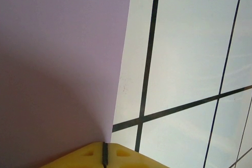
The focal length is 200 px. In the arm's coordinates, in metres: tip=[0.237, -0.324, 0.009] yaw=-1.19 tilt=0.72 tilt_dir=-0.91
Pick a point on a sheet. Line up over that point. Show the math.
Sheet: at (32, 58)
Where the gripper would land: (103, 152)
Error right in the image ~ -0.030 m
Error up in the image ~ 0.047 m
Image right, in the arm's axes = (cos(yaw), sin(yaw)) = (cos(-1.19), sin(-1.19)) = (0.372, -0.928)
Image up, in the arm's axes = (-sin(yaw), cos(yaw)) = (0.928, 0.372)
Move = error right * image right + error up * image up = -0.030 * (0.372, -0.928) + 0.047 * (0.928, 0.372) = (0.032, 0.045) m
Target = tip + move = (0.237, -0.324) + (0.032, 0.045) = (0.269, -0.279) m
Length of the move = sqrt(0.032**2 + 0.045**2) = 0.055 m
Already lined up (within 0.02 m)? 0.055 >= 0.02, so no
